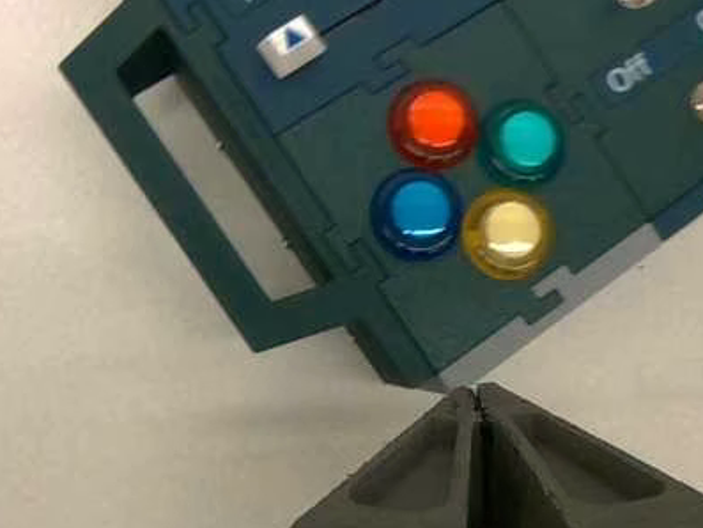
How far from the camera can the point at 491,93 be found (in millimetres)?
279

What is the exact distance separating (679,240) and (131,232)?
26.0 cm

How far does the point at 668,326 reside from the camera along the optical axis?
0.364 m

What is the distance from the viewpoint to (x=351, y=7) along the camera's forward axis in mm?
279

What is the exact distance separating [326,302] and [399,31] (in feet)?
0.334

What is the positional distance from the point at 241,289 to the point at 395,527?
0.614ft

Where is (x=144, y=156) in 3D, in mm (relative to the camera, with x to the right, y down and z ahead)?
(-69, -36, 267)

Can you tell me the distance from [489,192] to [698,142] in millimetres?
86

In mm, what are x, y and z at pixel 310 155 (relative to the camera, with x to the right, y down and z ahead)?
(-13, -38, 270)

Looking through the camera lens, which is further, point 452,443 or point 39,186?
point 39,186

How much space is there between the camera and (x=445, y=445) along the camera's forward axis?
0.107 m

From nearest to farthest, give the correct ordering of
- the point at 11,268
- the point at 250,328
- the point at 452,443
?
the point at 452,443, the point at 250,328, the point at 11,268

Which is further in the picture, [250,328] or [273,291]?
[273,291]

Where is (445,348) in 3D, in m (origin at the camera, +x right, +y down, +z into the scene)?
(0.033, 0.030, 0.267)

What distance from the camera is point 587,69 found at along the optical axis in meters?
0.284

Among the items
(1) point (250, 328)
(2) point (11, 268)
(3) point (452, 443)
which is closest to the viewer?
(3) point (452, 443)

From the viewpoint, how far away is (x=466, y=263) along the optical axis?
27.1 cm

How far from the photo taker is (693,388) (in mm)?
361

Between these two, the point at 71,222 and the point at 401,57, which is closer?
the point at 401,57

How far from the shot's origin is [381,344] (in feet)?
0.872

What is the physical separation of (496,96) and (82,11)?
0.198 meters

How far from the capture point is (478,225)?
269mm

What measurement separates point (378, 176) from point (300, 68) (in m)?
0.047
